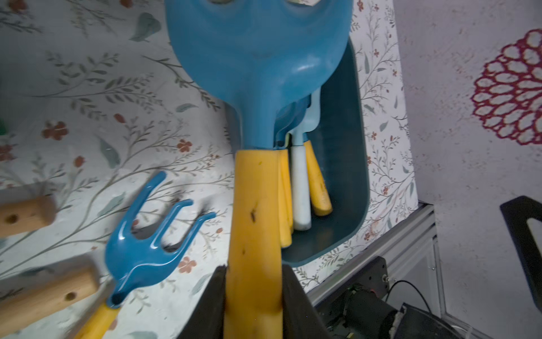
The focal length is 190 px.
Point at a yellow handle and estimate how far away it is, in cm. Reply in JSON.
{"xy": [253, 312], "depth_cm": 6.4}
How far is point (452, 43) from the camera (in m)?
0.361
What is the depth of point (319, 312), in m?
0.284
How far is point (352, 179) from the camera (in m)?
0.253
